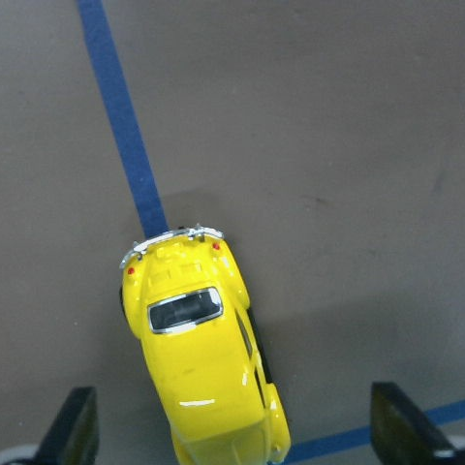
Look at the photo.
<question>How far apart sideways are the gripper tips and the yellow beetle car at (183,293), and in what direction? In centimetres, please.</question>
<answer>Something like 1.7 cm left.</answer>
